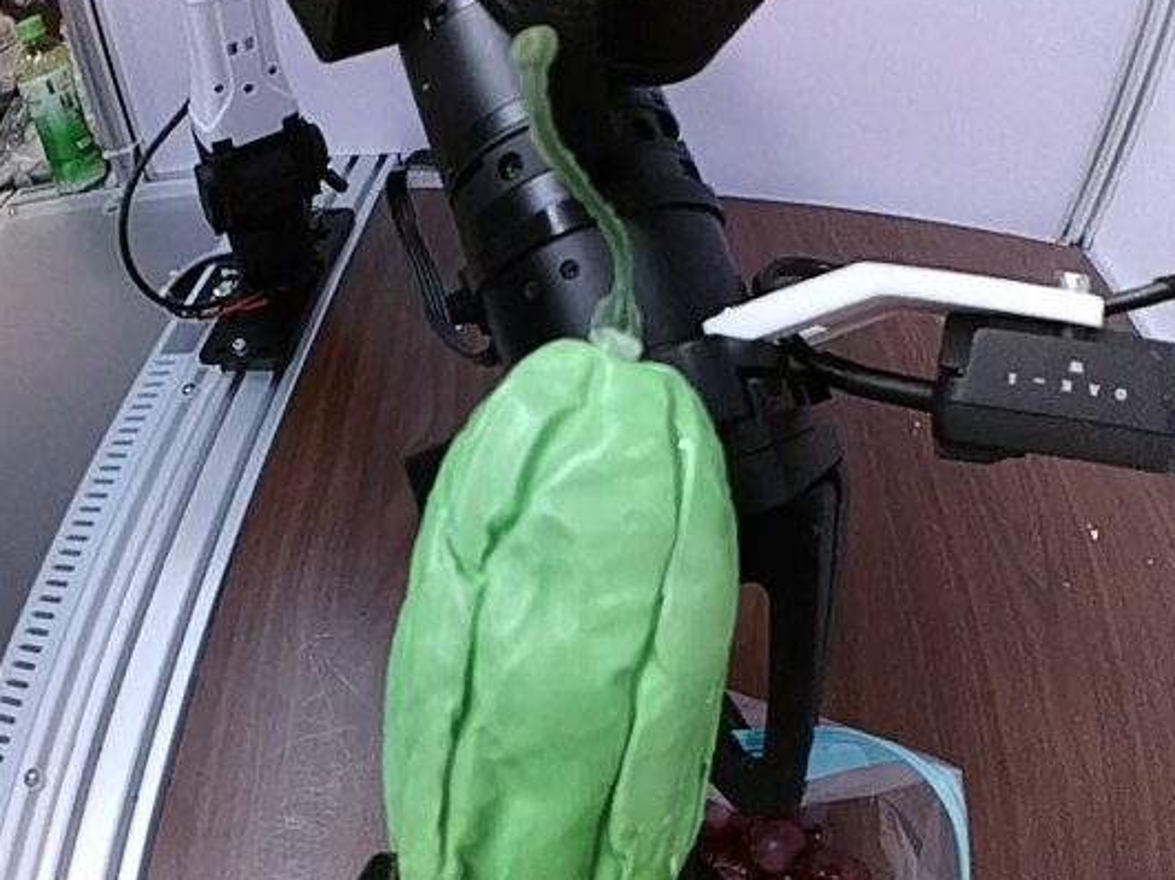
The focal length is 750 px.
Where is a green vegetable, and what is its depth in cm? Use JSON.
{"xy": [560, 655], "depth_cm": 6.8}
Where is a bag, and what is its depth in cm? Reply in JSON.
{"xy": [906, 814], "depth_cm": 29.8}
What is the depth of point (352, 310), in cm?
52.6
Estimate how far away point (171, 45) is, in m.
0.580
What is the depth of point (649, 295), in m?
0.137
